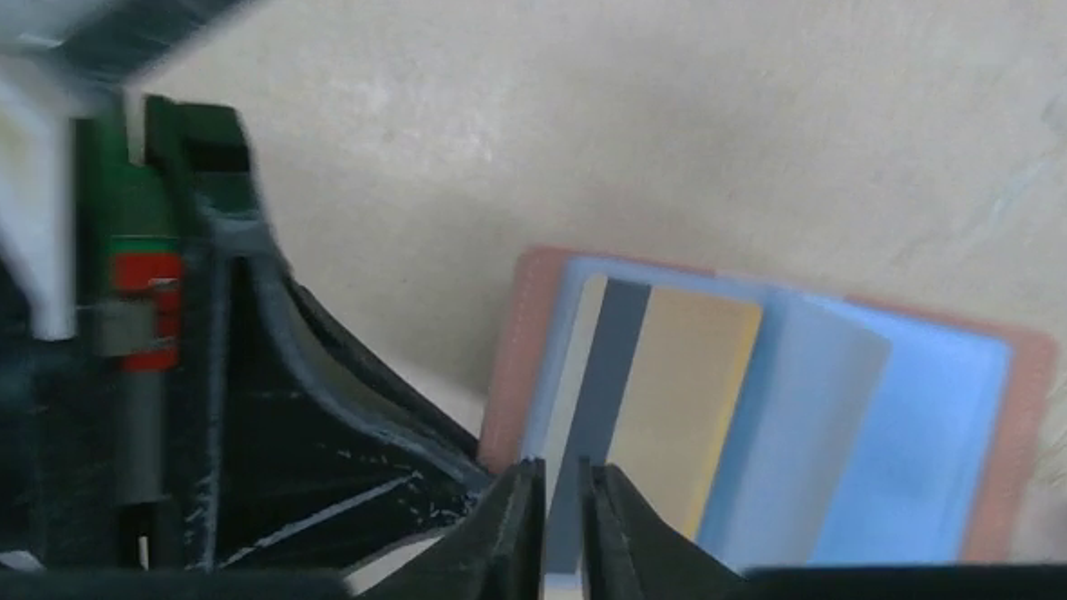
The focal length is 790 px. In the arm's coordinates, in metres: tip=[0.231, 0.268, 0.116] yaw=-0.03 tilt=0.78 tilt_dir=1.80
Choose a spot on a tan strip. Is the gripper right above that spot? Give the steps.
Tan strip: at (702, 326)
Where the gripper would land: (628, 392)
Offset right in the image ≈ 0.019 m
Offset up in the image ≈ 0.018 m
Image right, in the arm's axes = (cos(yaw), sin(yaw)) = (cos(-0.03), sin(-0.03)) = (1.000, -0.030)
Image up, in the arm's axes = (-sin(yaw), cos(yaw)) = (0.030, 1.000)
Move = offset right * image right + offset up * image up = 0.019 * (1.000, -0.030) + 0.018 * (0.030, 1.000) = (0.020, 0.017) m
New position = tip + move = (0.231, 0.268) + (0.020, 0.017) = (0.251, 0.285) m
Distance to move = sqrt(0.020^2 + 0.017^2) = 0.026 m
Lined up (within 0.02 m)? 0.026 >= 0.02, so no
